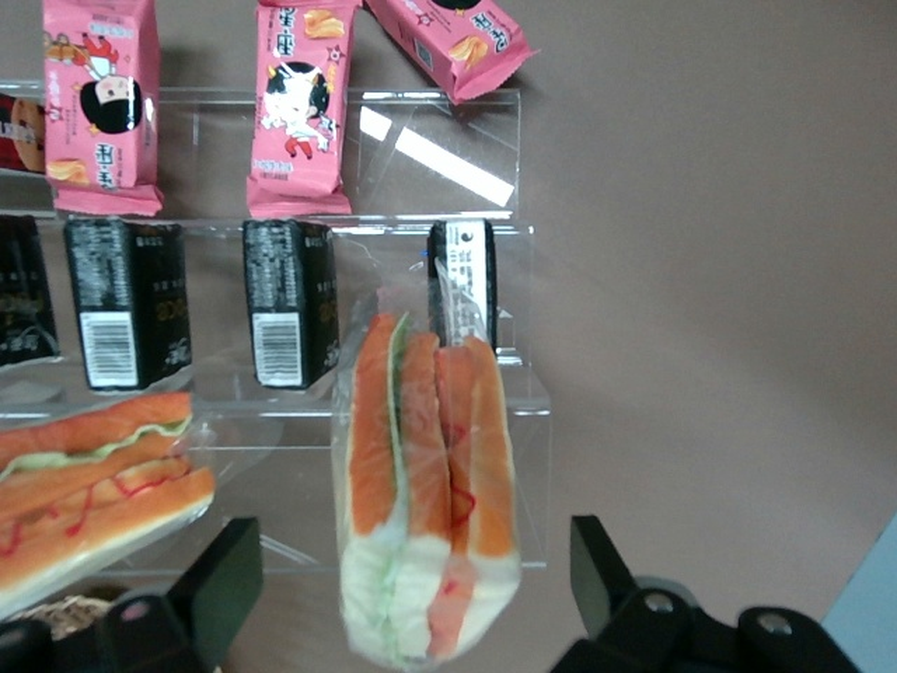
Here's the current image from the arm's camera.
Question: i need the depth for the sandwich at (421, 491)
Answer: Depth: 5.4 inches.

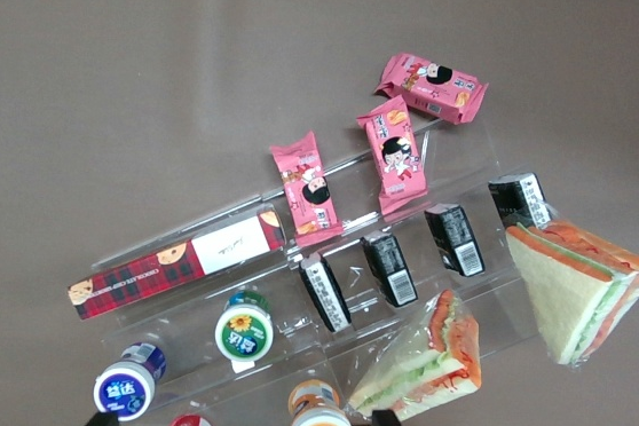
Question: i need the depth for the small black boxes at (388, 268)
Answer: Depth: 17.2 inches.

